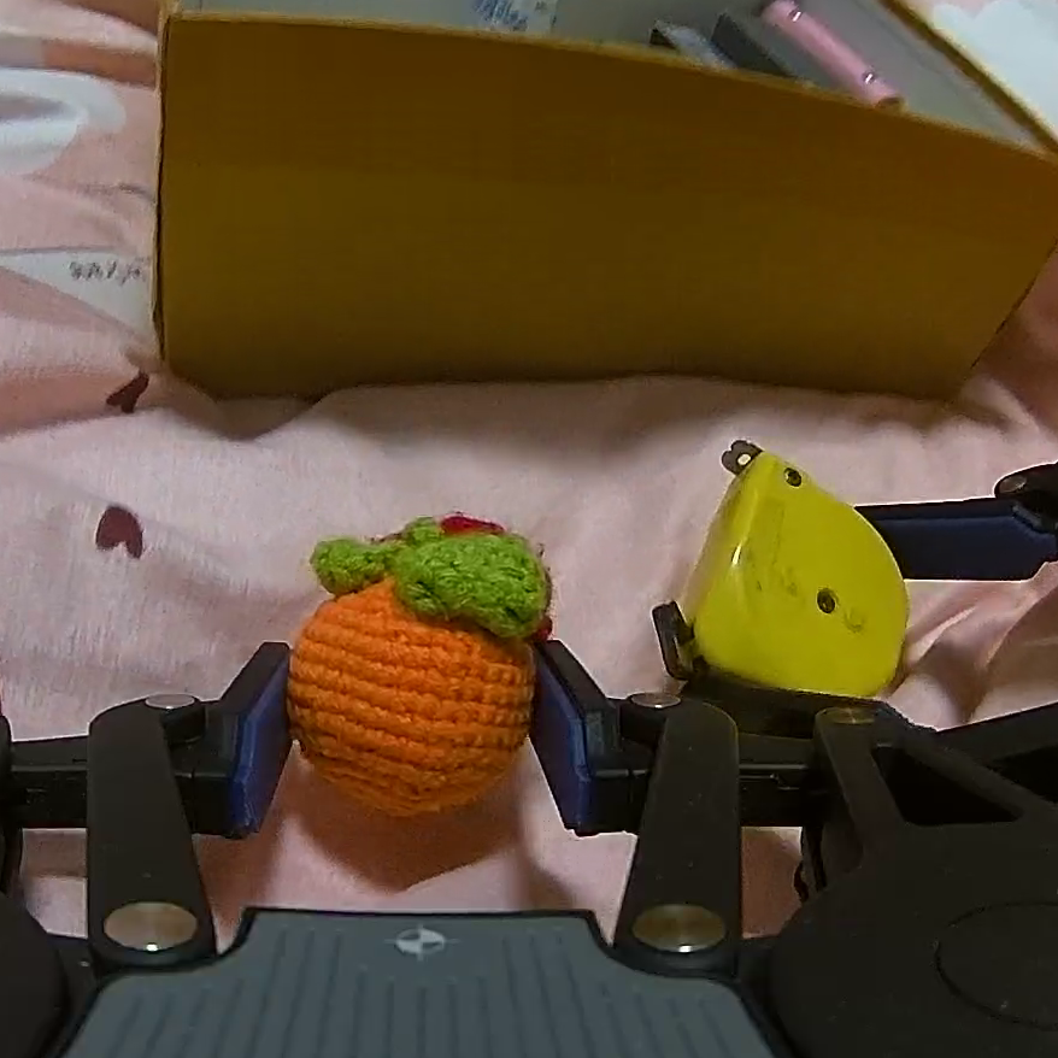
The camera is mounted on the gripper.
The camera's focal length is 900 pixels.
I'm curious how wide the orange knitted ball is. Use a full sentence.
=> Measured across, the orange knitted ball comes to 3.7 cm.
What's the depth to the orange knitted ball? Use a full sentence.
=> From the lens, the orange knitted ball is about 12.5 cm away.
